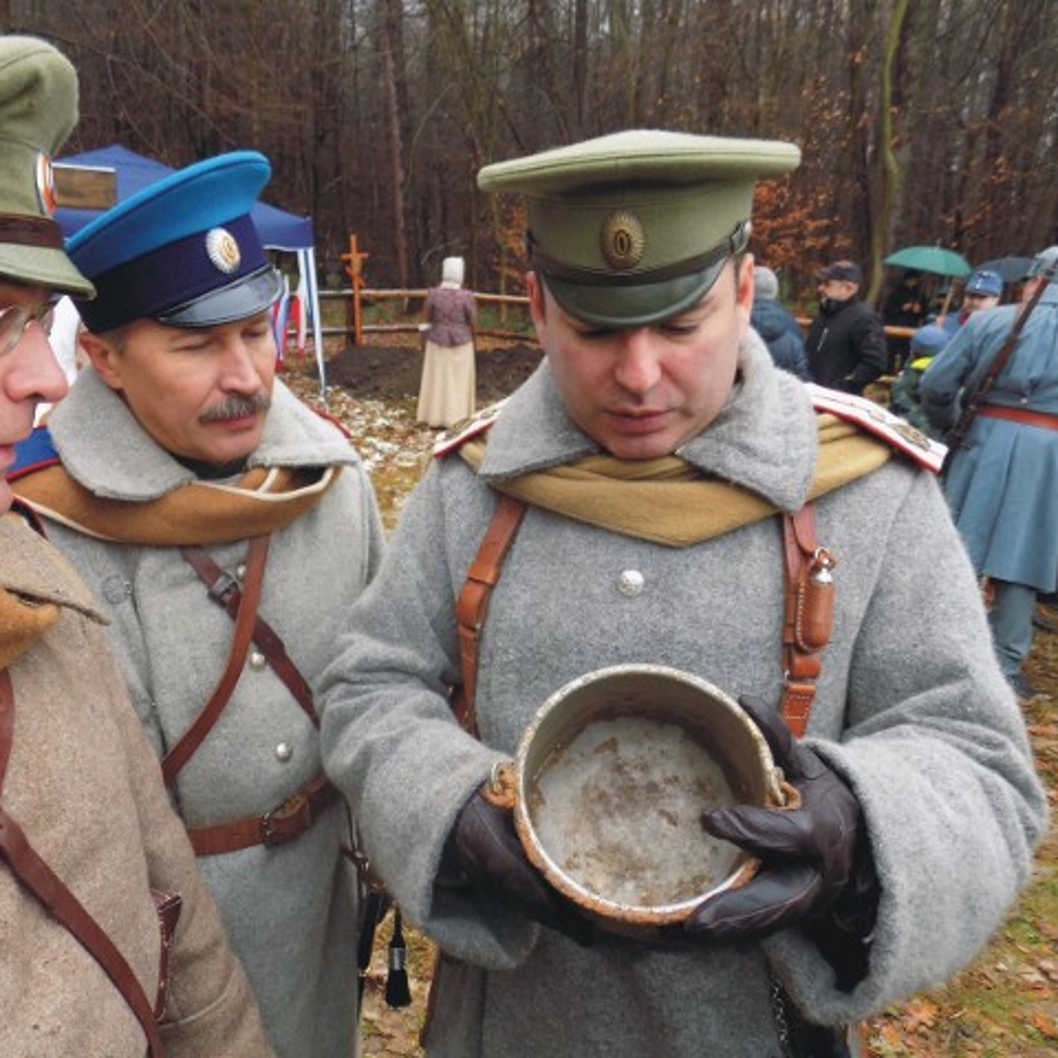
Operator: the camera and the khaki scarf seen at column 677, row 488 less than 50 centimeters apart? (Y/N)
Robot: N
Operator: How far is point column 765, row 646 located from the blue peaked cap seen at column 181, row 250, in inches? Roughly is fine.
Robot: 26 inches
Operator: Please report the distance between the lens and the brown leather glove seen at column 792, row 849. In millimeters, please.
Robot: 676 millimeters
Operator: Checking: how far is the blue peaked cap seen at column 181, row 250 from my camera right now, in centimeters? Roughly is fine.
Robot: 108 centimeters
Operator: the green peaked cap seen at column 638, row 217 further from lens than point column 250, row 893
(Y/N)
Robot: N
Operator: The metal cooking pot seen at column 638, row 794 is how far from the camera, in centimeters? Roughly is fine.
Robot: 83 centimeters
